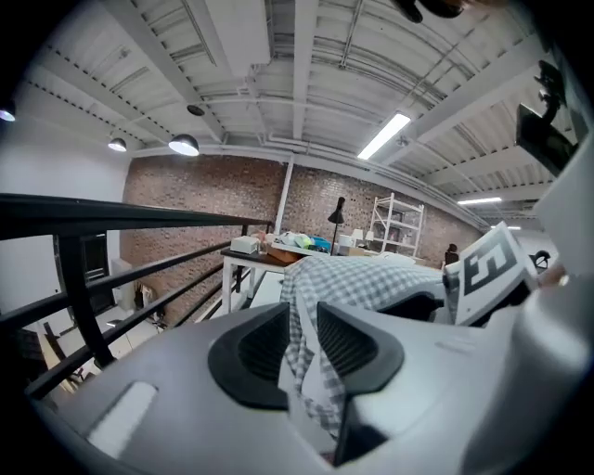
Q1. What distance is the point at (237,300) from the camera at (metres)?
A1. 1.37 meters

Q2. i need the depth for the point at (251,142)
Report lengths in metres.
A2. 3.00 meters

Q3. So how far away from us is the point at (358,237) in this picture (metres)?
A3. 2.38 meters

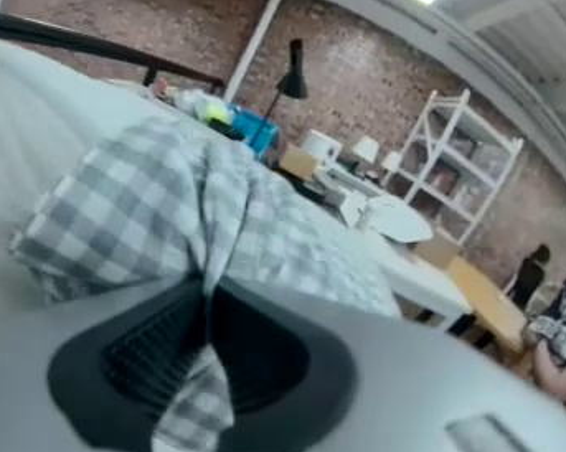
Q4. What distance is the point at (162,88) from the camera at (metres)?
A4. 0.95 meters

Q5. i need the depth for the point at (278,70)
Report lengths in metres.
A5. 2.52 meters

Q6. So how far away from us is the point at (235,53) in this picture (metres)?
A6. 2.44 meters

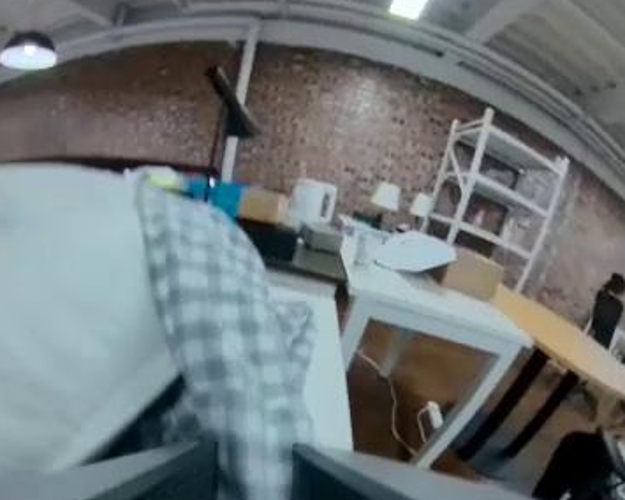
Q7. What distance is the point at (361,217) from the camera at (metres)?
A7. 2.47 meters

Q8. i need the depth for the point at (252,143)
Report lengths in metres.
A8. 2.80 meters

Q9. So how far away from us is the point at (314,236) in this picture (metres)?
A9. 0.97 meters

